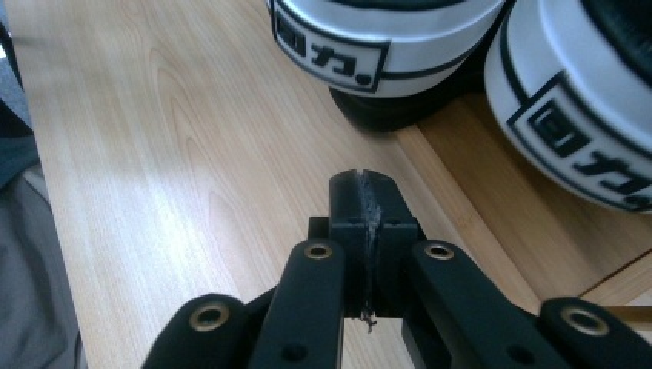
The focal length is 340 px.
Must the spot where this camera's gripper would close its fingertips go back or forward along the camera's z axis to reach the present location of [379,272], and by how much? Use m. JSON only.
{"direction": "back", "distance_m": 0.030}

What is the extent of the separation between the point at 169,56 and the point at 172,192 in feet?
0.495

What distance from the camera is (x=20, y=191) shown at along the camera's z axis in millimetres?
324

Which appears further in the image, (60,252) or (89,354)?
(60,252)

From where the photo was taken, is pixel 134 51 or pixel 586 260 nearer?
pixel 586 260

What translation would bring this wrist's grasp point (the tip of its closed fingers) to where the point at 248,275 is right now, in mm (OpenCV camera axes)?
(-70, 67, 154)

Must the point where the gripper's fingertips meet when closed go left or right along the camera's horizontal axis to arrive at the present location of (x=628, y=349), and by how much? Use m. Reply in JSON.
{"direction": "right", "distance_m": 0.037}

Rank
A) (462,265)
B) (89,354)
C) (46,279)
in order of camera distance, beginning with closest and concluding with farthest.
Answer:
(462,265) → (89,354) → (46,279)

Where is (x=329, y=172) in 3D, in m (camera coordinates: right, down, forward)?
(0.004, -0.010, 0.298)

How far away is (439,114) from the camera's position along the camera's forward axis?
12.60 inches

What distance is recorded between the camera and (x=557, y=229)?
0.281m

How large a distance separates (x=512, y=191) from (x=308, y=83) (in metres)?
0.214

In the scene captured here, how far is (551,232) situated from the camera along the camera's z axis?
280 mm

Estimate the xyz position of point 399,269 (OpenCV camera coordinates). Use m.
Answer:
(0.018, 0.021, 0.083)

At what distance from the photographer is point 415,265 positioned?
0.235ft

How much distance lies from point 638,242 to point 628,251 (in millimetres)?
14

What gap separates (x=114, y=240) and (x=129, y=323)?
0.068 metres

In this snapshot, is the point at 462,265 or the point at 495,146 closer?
the point at 462,265

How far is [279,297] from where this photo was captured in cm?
6.1

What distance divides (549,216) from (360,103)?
18.9cm

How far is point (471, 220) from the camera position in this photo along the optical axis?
0.926 feet

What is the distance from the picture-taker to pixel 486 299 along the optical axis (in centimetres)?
6.0

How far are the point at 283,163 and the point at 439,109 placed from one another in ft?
0.509

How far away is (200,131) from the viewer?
31.1 cm

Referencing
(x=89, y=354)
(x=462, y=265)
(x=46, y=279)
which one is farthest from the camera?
(x=46, y=279)

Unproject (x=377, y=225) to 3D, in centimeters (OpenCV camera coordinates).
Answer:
(1.3, 1.0, 8.4)

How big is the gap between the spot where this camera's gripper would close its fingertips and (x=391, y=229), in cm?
3.2
